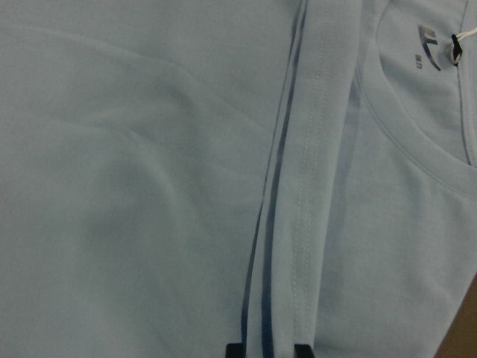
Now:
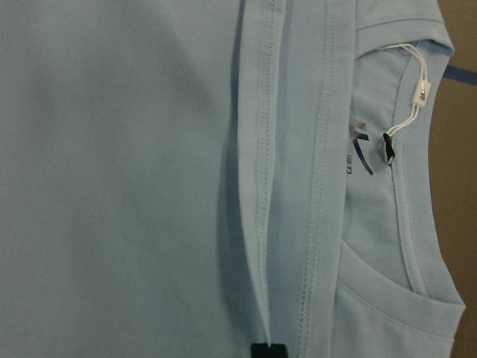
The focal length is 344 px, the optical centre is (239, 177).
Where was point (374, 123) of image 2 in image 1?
[443, 31]
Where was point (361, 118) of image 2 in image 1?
[430, 27]
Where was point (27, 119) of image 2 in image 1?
[153, 9]
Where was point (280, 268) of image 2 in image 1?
[356, 138]
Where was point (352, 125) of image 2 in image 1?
[422, 32]
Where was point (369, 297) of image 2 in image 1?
[433, 169]
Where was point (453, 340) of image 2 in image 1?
out of view
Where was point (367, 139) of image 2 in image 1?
[435, 43]
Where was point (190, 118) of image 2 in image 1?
[282, 16]
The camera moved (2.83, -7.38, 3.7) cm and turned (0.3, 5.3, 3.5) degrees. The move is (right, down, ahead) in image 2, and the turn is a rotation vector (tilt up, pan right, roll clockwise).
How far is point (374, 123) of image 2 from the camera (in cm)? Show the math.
Match in image 1: (443, 31)
Lens distortion: small
With the camera's turn undone = (443, 31) rotated by (-0.3, -5.3, -3.5) degrees = (393, 29)
Disparity in y = 29 - 123 = -94 px
Pixels from centre = 29 - 177 = -148 px
Depth = (focal length × move down - pixels from centre × move ahead) / disparity = (344 × (-7.38) - (-148) × 3.7) / (-94) = (-2538.72 - (-547.6)) / (-94) = -1991.12 / (-94) = 21.2 cm
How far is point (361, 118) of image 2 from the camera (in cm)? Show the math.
Match in image 1: (430, 27)
Lens distortion: small
With the camera's turn undone = (430, 27) rotated by (-0.3, -5.3, -3.5) degrees = (381, 26)
Disparity in y = 26 - 118 = -92 px
Pixels from centre = 26 - 177 = -151 px
Depth = (focal length × move down - pixels from centre × move ahead) / disparity = (344 × (-7.38) - (-151) × 3.7) / (-92) = (-2538.72 - (-558.7)) / (-92) = -1980.02 / (-92) = 21.5 cm
